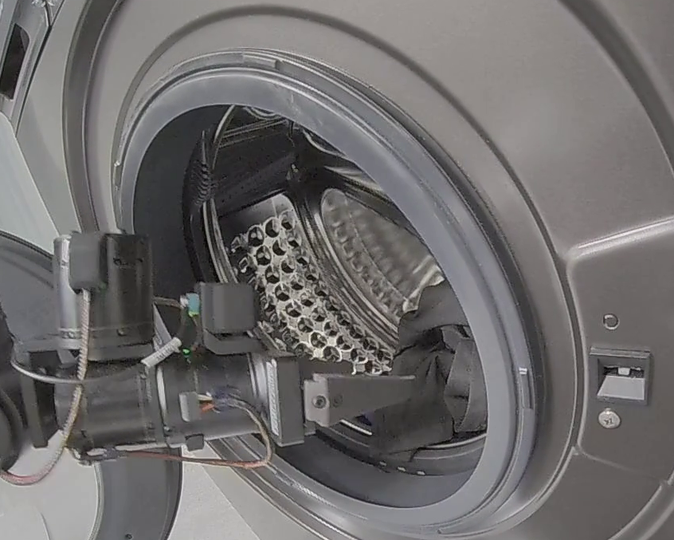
<question>Does the spot at pixel <50, 503> appear deeper in the image than the spot at pixel <237, 49>? Write 1 for yes and 0 for no.</question>
<answer>1</answer>
<question>Checking: how far is the spot at pixel <668, 71> from my camera right now (inches)? Number only.</question>
<answer>3.1</answer>
<question>Depth to the spot at pixel <96, 257>, please. Use inches. Number only.</question>
<answer>7.8</answer>
